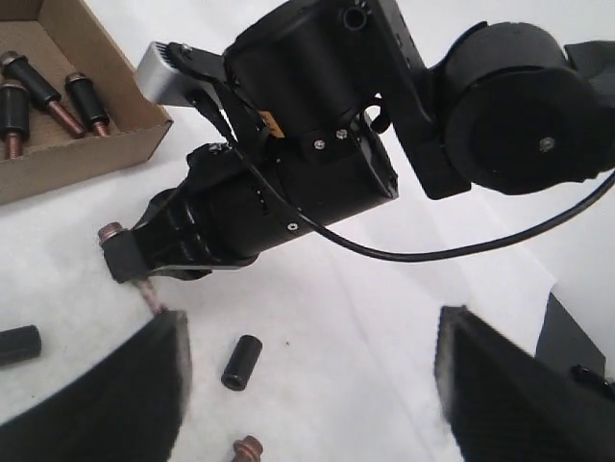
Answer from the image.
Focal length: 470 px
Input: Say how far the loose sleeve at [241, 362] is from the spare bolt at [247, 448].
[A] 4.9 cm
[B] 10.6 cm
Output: [A]
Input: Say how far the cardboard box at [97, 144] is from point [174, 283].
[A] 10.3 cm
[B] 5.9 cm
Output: [A]
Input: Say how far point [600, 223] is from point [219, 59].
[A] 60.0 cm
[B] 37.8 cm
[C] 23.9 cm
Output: [A]
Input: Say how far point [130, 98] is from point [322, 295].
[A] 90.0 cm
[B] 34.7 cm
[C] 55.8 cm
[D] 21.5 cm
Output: [D]
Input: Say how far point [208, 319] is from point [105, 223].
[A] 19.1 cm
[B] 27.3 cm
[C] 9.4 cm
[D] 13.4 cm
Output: [C]
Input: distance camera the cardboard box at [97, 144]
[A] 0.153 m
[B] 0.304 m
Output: [B]
